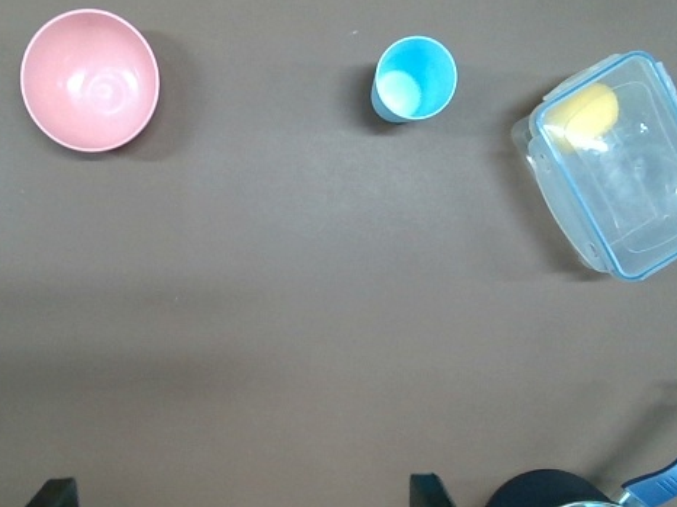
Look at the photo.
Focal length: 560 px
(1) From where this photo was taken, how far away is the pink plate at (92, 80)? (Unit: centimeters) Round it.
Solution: 58 cm
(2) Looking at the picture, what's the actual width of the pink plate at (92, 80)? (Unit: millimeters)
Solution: 133 mm
